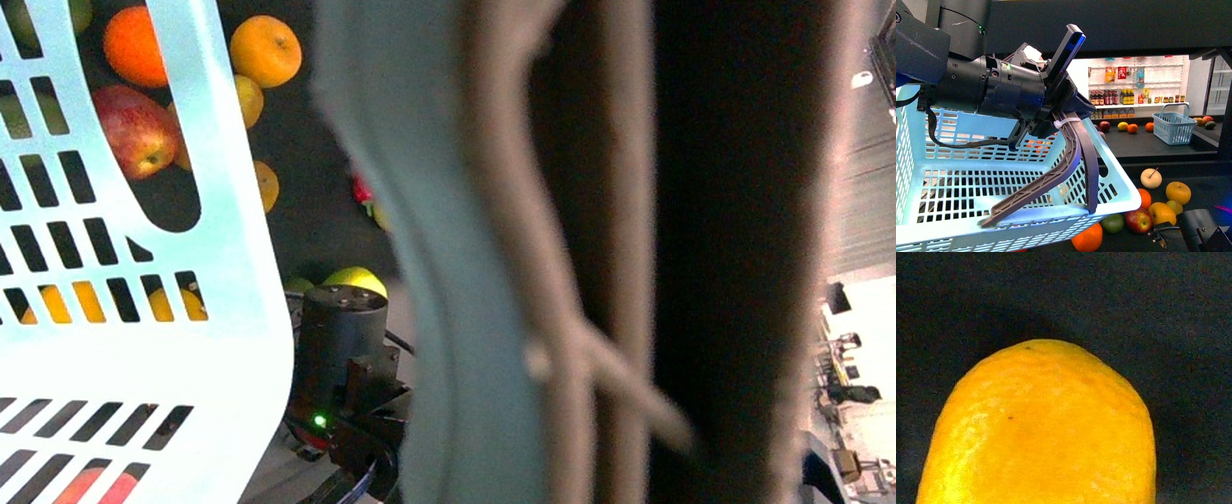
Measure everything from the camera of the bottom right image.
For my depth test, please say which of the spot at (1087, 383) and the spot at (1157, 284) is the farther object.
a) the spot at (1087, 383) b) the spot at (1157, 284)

b

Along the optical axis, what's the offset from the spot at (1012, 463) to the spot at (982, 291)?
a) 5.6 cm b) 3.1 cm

a

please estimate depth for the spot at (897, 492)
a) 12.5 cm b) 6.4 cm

a

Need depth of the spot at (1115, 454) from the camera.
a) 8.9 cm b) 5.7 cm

a

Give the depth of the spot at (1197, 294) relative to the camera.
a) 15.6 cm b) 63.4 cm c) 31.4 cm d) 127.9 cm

a

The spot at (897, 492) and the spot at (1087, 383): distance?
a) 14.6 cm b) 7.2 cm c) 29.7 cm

b

